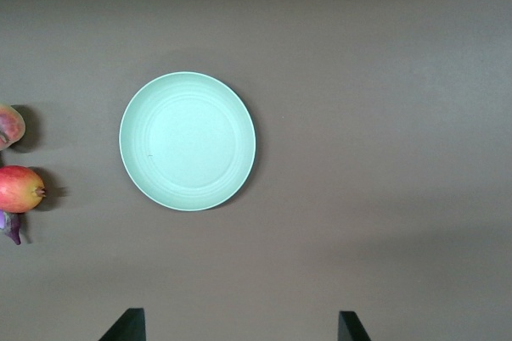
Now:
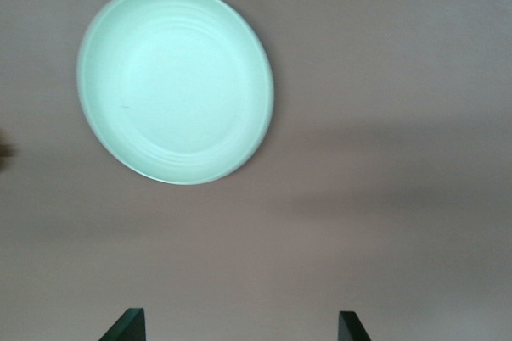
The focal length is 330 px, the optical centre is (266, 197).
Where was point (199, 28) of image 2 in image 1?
[204, 98]
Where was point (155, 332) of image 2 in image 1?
out of view
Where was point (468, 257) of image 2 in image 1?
[430, 268]
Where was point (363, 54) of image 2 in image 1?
[323, 111]
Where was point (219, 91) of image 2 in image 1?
[219, 141]
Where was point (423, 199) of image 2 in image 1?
[384, 219]
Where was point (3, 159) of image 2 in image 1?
[58, 197]
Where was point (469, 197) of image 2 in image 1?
[422, 216]
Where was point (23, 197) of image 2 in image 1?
[69, 227]
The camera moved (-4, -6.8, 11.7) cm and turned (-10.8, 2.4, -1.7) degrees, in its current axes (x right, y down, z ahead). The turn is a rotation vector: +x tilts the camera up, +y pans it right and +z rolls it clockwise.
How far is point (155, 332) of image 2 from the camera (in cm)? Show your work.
Same point in image 1: out of view, so can't triangulate
Estimated depth ≈ 54.0 cm
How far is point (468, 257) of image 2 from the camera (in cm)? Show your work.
Same point in image 1: (430, 268)
Lens distortion: small
With the camera's turn undone = (430, 268) rotated by (10.8, -2.4, 1.7) degrees = (408, 208)
Shift in x = 408 - 468 = -60 px
Pixels from centre = 408 - 266 = 142 px
Depth = (focal length × move right - pixels from centre × move ahead) / shift = (330 × (-4) - 142 × 11.7) / (-60) = (-1320 - 1661.4) / (-60) = -2981.4 / (-60) = 49.7 cm
